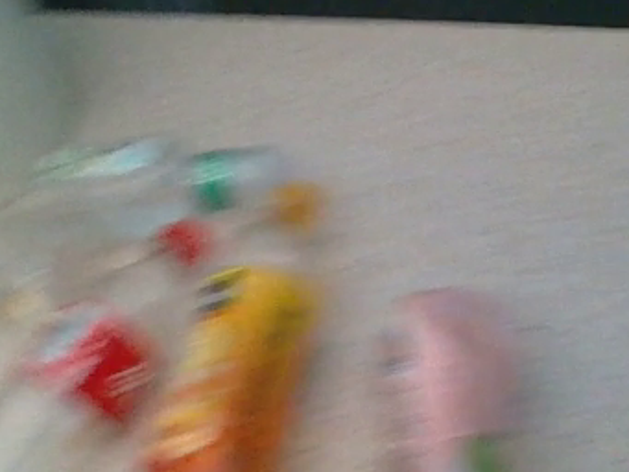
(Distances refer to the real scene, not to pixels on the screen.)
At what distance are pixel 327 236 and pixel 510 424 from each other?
0.17 m

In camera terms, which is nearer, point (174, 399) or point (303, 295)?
point (174, 399)

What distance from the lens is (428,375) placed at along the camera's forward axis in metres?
0.30

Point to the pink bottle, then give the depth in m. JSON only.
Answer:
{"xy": [458, 436], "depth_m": 0.282}

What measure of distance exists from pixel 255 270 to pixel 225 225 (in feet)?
0.37

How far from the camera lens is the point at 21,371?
435 millimetres

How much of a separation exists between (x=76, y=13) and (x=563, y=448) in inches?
25.06

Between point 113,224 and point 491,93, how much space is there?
0.923 feet

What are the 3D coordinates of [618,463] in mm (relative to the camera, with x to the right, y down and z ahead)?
(139, 104, 326)

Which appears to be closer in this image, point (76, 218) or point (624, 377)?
point (624, 377)

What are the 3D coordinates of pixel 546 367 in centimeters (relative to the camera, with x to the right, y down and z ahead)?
(11.9, 6.7, 36.7)

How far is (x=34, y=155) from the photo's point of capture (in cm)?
54.0

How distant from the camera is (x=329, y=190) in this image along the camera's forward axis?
490mm

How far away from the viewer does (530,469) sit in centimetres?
33.2

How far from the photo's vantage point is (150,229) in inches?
18.61

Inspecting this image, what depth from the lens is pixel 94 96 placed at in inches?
24.79

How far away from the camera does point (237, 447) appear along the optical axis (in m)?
0.31
